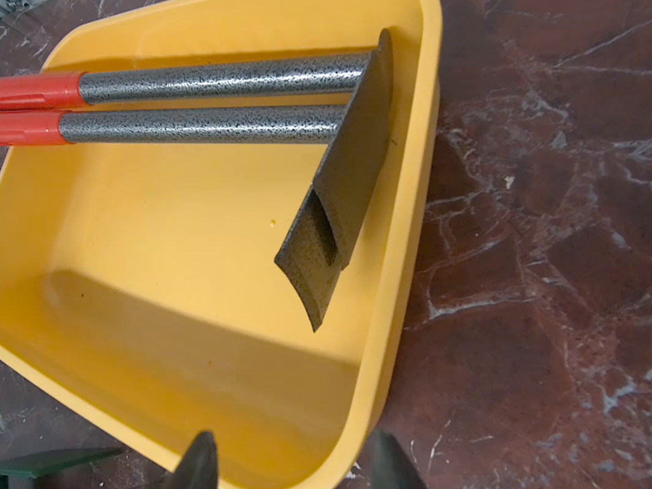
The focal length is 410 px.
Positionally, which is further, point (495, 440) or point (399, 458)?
point (495, 440)

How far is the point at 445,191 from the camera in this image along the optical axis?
0.239 meters

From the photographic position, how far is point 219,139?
0.846 ft

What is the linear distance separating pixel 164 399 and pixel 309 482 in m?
0.124

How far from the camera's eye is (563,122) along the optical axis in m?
0.221

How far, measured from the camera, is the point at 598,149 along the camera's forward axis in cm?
21.1

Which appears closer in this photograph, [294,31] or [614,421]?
[614,421]

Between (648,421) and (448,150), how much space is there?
143 millimetres

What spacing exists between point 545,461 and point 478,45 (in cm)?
20.4

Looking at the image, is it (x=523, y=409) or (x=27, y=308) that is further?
(x=27, y=308)

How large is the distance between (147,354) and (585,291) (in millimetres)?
268

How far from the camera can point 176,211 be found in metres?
0.320

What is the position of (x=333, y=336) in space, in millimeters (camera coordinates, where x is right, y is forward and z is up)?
(2, 244, -48)

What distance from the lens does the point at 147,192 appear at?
1.115 ft

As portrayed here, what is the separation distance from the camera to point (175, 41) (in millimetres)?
298

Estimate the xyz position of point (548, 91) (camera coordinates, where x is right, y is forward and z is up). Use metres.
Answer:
(0.117, 0.227, 0.076)

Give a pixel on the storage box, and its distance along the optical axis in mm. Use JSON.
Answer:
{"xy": [161, 236], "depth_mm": 321}

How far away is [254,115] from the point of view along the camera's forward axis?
24.5 cm
